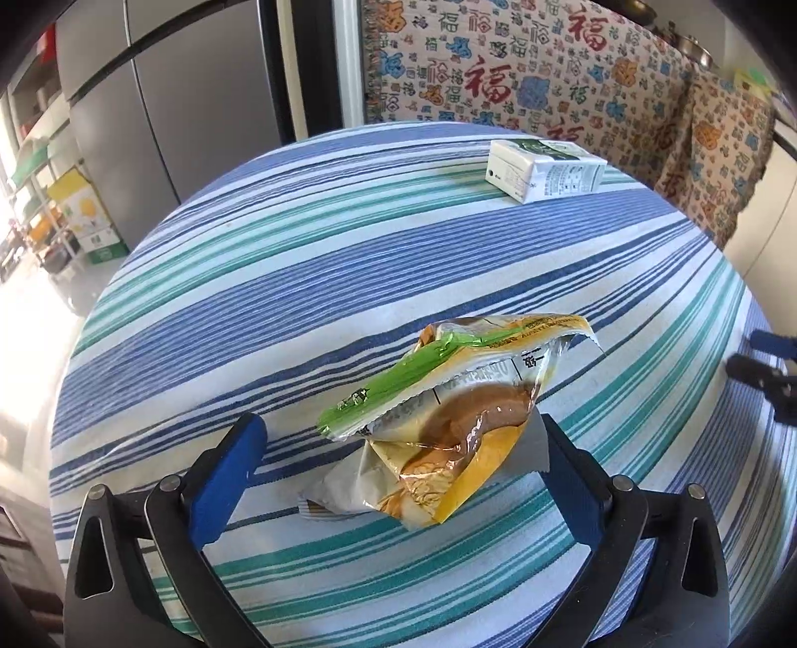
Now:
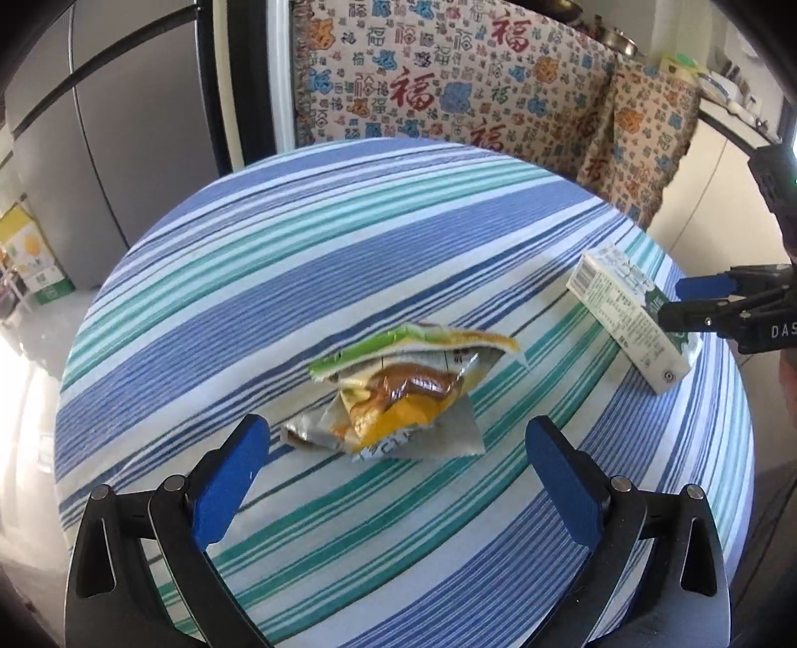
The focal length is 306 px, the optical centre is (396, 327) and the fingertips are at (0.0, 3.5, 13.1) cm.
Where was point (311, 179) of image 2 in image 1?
[372, 155]
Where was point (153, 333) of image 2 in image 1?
[169, 307]
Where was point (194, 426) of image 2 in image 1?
[188, 422]
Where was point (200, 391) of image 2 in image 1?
[202, 382]
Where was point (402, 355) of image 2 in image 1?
[460, 377]
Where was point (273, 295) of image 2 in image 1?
[306, 279]
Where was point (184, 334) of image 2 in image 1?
[199, 313]
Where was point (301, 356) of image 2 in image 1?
[325, 359]
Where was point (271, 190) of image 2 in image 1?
[326, 163]
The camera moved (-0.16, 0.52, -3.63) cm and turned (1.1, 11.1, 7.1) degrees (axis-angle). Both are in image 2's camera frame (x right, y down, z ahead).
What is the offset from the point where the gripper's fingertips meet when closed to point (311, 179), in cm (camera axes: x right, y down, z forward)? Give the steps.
Match in image 1: (372, 155)
Lens distortion: too large to triangulate
Estimated depth ~ 27.2 cm
Right of the camera ~ -8.4 cm
Down from the camera ~ -14.8 cm
From the fingertips = (right, down, depth) - fingertips = (-8.4, -14.8, 27.2) - (0.0, 3.5, 13.1) = (-8.4, -18.3, 14.1) cm
Between the fingers? no
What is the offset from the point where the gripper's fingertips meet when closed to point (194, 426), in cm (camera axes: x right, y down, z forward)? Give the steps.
Match in image 1: (188, 422)
Lens distortion: large, but it has little effect on this depth
Without the rotation = (188, 422) rotated by (-1.1, -11.1, -7.1) degrees = (102, 479)
Disparity in x = 102 - 194 = -92 px
Pixels from centre = 102 - 396 = -294 px
Depth = (focal length * move right - pixels from centre * move ahead) / disparity = (306 * (-0.16) - (-294) * (-3.63)) / (-92) = (-48.96 - 1067.22) / (-92) = -1116.18 / (-92) = 12.1 cm
Right of the camera ~ -9.9 cm
Down from the camera ~ 5.0 cm
From the fingertips = (right, down, depth) - fingertips = (-9.9, 5.0, 12.1) - (0.0, 3.5, 13.1) = (-9.9, 1.5, -1.0) cm
Between the fingers? no
